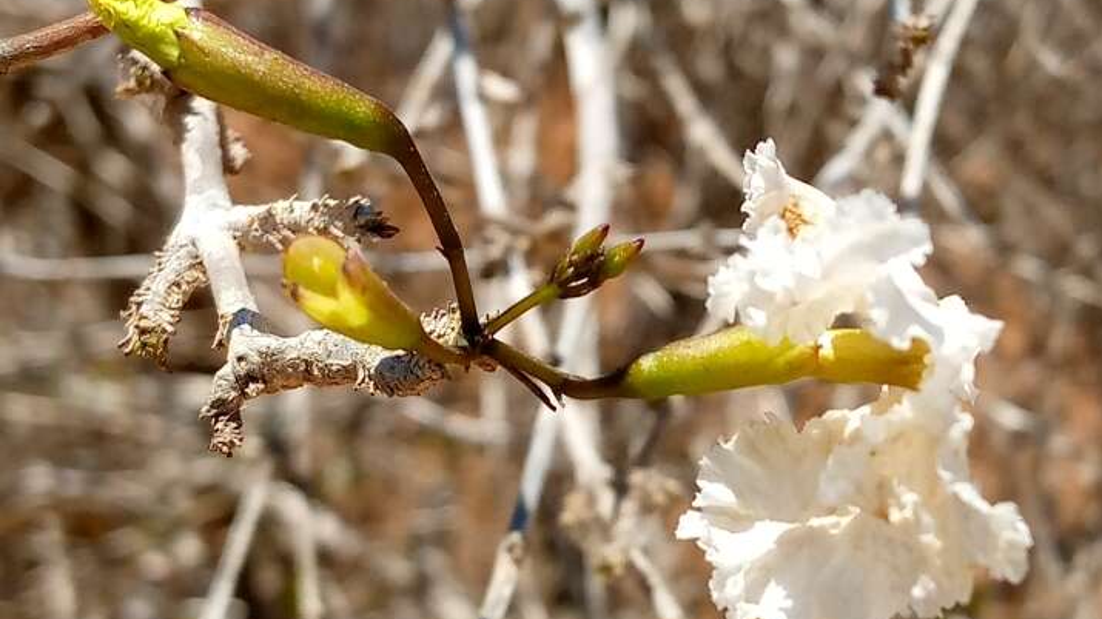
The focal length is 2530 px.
What is the true length of the green stem near (436, 219), not its size in pixels, in cm? Around 2.0 cm, longest side.
